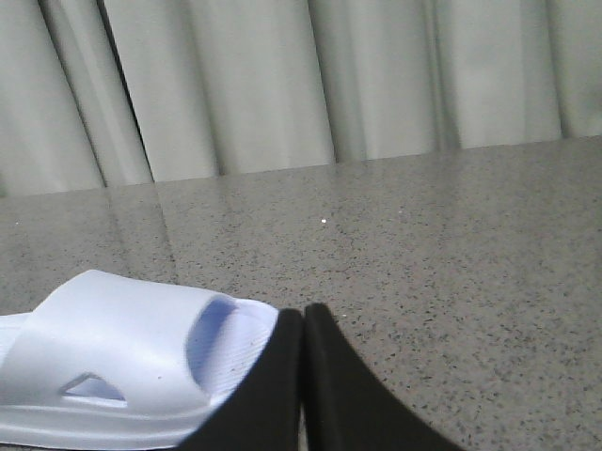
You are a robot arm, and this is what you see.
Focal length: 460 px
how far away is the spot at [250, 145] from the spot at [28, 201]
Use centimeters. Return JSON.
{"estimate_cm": 32.7}
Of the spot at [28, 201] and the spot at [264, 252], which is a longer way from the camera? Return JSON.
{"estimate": "spot at [28, 201]"}
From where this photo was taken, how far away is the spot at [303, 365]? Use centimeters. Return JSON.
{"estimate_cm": 8.7}
